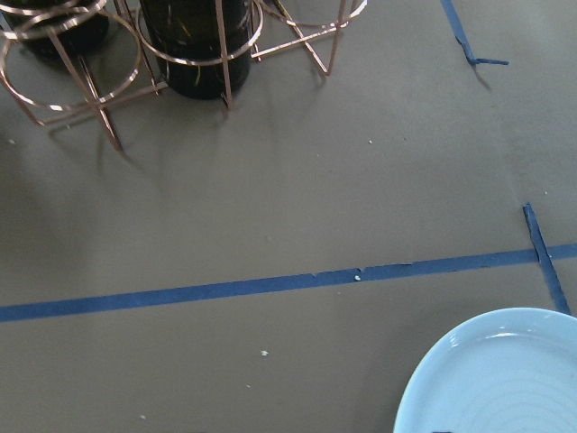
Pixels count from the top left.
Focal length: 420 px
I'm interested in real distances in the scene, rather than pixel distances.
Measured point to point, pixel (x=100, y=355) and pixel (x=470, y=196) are 27.3 centimetres apart.
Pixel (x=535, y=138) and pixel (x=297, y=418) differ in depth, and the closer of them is pixel (x=297, y=418).
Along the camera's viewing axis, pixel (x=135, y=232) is 28.2 centimetres out.
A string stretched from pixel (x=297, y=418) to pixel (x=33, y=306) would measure 17.4 centimetres.
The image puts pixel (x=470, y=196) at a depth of 31.2 centimetres.
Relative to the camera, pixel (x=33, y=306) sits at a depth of 25.8 centimetres.
